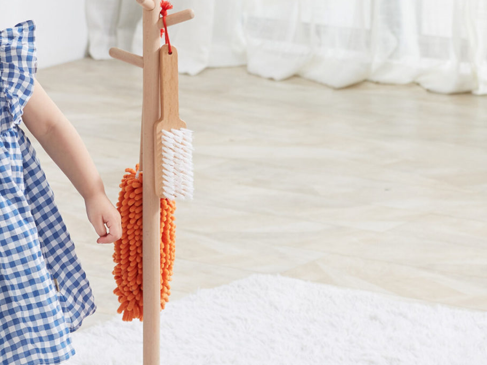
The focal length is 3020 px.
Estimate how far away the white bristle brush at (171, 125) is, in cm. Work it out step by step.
Opposite edges: (171, 46), (175, 199)
True span across the view ≈ 20.3 cm
Span in the image = √((175 − 171)² + (199 − 46)²) = 153 px
Depth = focal length × true span / span in the image = 3020 × 20.3 / 153 = 400.7 cm
